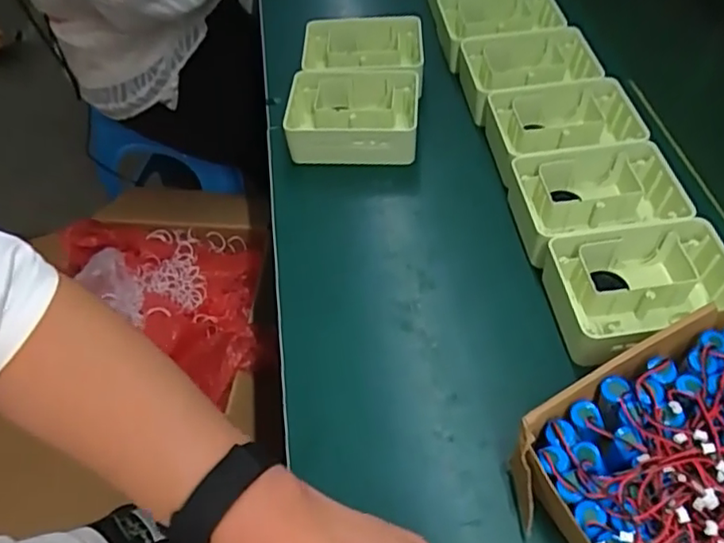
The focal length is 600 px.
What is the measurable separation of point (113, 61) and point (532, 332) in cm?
80.3

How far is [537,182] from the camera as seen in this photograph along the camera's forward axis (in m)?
0.59

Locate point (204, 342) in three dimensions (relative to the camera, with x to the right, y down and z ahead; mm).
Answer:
(-264, 119, 1014)

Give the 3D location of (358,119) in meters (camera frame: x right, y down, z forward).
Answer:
(-0.004, -0.169, 0.673)

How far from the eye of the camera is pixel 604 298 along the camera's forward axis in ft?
1.67

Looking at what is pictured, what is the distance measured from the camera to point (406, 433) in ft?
1.60

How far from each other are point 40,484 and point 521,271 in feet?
1.95

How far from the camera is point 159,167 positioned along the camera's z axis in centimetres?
130.9

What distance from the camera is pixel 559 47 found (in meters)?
0.72

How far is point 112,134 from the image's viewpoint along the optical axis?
122.1 centimetres

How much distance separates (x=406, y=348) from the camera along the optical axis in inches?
20.97

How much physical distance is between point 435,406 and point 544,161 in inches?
10.37

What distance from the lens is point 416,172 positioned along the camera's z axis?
2.226 ft

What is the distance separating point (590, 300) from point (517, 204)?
0.14 m

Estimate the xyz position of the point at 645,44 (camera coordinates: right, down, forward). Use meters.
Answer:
(0.490, -0.391, 1.045)

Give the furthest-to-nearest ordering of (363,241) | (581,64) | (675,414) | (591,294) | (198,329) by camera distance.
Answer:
1. (198,329)
2. (581,64)
3. (363,241)
4. (591,294)
5. (675,414)

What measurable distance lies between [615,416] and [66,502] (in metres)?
0.62

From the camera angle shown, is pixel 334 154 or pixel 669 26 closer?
pixel 334 154

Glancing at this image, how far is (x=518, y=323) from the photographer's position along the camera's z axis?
54.8 centimetres

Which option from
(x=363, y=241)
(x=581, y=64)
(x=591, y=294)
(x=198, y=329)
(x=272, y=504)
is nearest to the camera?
(x=272, y=504)

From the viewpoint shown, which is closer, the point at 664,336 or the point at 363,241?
the point at 664,336

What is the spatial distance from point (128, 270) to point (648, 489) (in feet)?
3.17

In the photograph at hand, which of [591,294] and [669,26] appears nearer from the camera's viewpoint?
[591,294]
